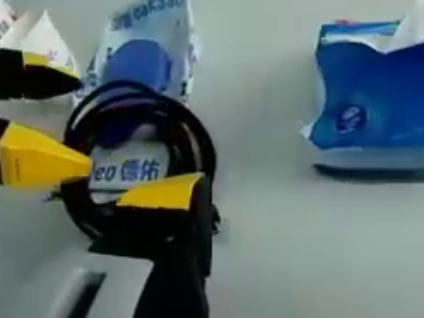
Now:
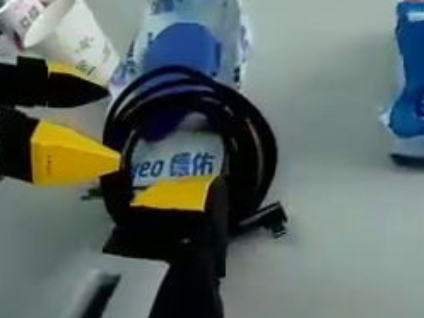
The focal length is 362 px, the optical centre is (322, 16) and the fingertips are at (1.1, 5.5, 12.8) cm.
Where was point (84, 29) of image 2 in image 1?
[49, 44]
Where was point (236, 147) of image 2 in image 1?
[179, 155]
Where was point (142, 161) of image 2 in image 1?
[97, 166]
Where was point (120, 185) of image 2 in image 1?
[77, 189]
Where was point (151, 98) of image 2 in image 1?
[104, 110]
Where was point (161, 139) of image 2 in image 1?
[117, 147]
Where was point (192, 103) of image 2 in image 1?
[143, 115]
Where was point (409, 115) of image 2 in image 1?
[330, 129]
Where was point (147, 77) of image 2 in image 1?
[102, 90]
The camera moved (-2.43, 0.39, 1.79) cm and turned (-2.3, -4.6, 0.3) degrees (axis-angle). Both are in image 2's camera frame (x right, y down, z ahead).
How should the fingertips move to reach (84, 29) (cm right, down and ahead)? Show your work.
Match in image 1: (49, 44)
Lens distortion: too large to triangulate
Depth by eye ≈ 26.9 cm
Right of the camera ≈ -21.1 cm
Down from the camera ≈ 1.2 cm
From the fingertips = (right, down, depth) - fingertips = (-21.1, 1.2, 26.9) - (1.1, 5.5, 12.8) = (-22.2, -4.3, 14.1) cm
Between the fingers? no
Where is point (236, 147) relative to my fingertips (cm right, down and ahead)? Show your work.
Match in image 1: (179, 155)
Lens distortion: too large to triangulate
Depth by eye ≈ 19.9 cm
Right of the camera ≈ -5.1 cm
Down from the camera ≈ 7.7 cm
From the fingertips = (right, down, depth) - fingertips = (-5.1, 7.7, 19.9) - (1.1, 5.5, 12.8) = (-6.2, 2.2, 7.1) cm
Between the fingers? no
